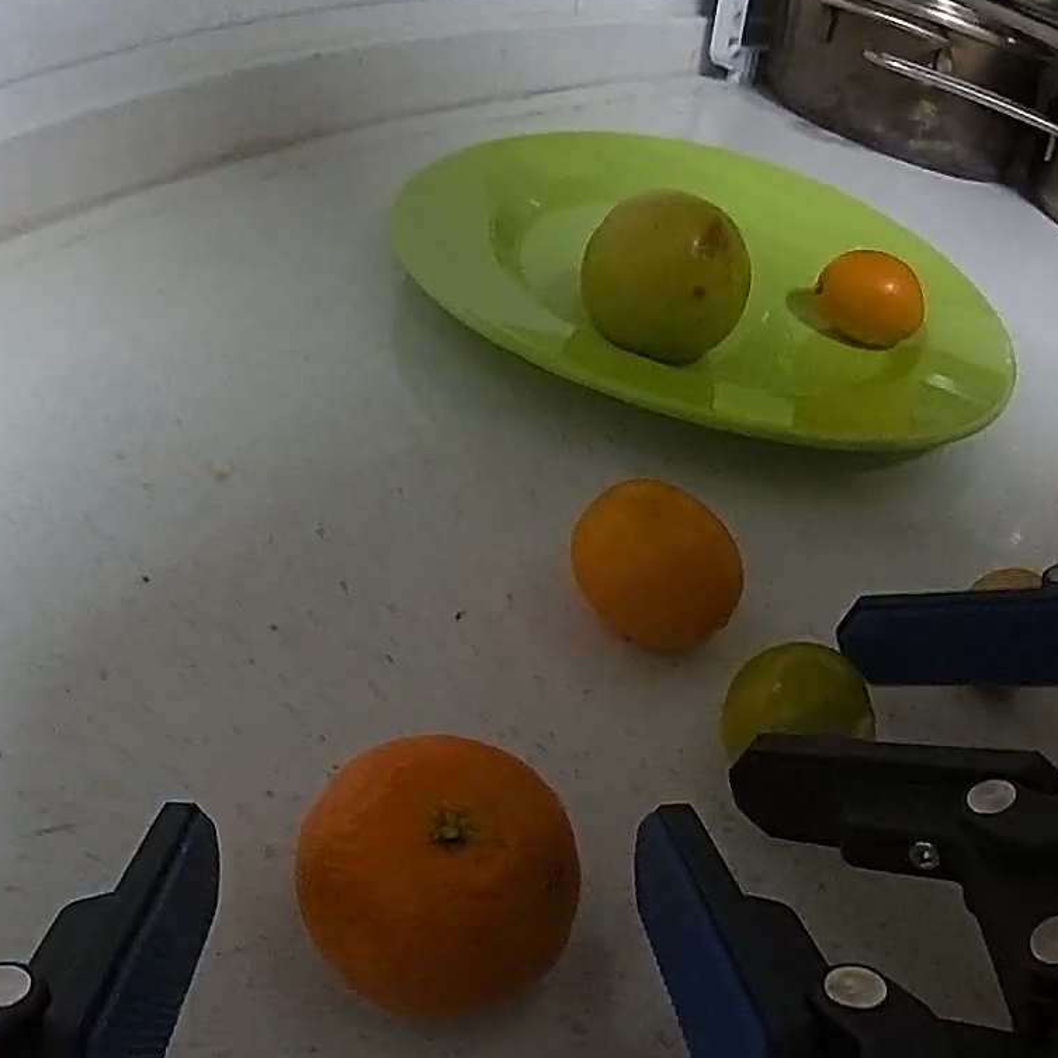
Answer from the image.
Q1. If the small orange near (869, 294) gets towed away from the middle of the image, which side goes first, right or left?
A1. right

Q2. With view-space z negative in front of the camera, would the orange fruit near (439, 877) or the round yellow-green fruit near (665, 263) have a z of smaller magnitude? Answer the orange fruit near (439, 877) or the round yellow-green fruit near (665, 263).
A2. the orange fruit

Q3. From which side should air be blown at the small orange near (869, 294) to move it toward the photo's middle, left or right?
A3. right

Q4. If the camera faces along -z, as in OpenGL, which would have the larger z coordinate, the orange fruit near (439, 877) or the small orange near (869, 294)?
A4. the orange fruit

